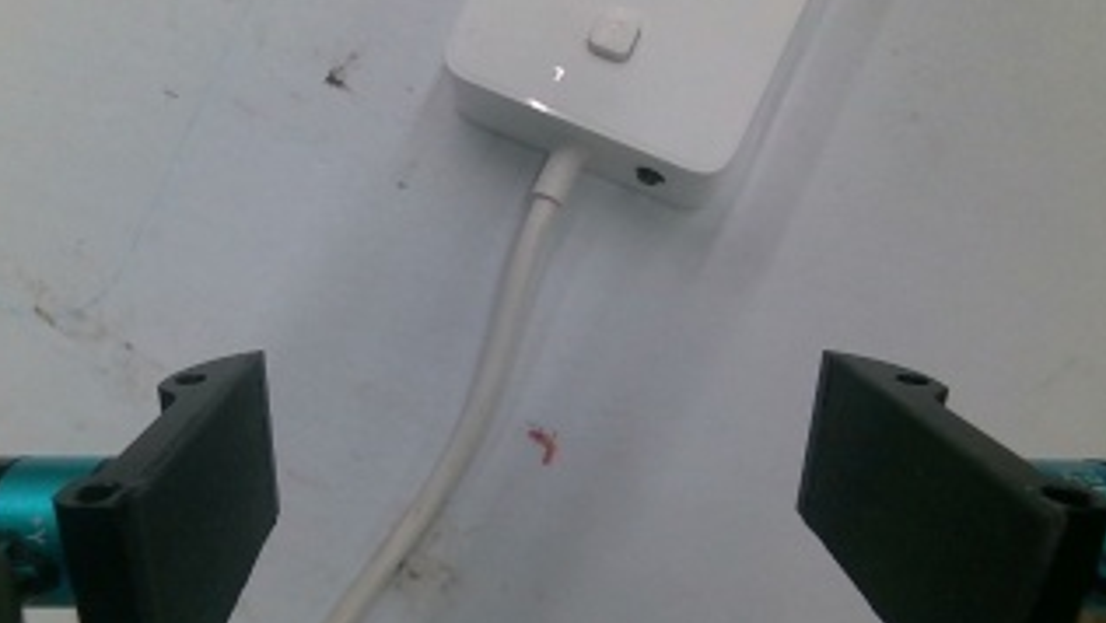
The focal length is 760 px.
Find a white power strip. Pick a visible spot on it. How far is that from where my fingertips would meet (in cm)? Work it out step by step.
Where the fingertips would meet: at (537, 442), depth: about 11.4 cm
White power strip: at (617, 64), depth: about 20.7 cm
Forward = object depth - fingertip depth = 20.7 - 11.4 = 9.3 cm
Right of the fingertips: about 3.0 cm
Down from the fingertips: about -9.7 cm
Straight-line distance = sqrt(forward^2 + right^2 + down^2) = sqrt(9.3^2 + 3.0^2 + (-9.7)^2) = 13.8 cm
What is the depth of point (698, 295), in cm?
22.6
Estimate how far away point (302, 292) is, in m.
0.242
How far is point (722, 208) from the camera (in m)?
0.227
